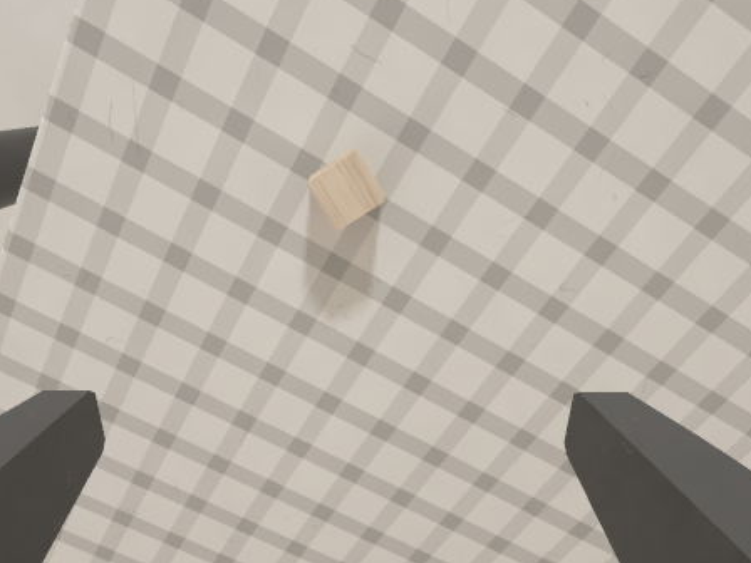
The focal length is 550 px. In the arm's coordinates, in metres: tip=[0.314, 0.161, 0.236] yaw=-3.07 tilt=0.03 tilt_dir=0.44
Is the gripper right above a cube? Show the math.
Cube: at (346, 188)
Going straight down, the gripper lands at: (351, 191)
Gap right in the picture: about -0.002 m
Gap up in the picture: about 0.001 m
Picture right, in the arm's axes = (cos(yaw), sin(yaw)) = (cos(-3.07), sin(-3.07)) = (-0.997, -0.072)
Picture up, in the arm's axes = (-sin(yaw), cos(yaw)) = (0.072, -0.997)
Move = gap right * picture right + gap up * picture up = -0.002 * (-0.997, -0.072) + 0.001 * (0.072, -0.997) = (0.002, -0.001) m
New position = tip + move = (0.314, 0.161) + (0.002, -0.001) = (0.316, 0.160) m
Distance to move = sqrt(0.002^2 + (-0.001)^2) = 0.002 m
Lined up (within 0.02 m)? 0.002 < 0.02, so yes
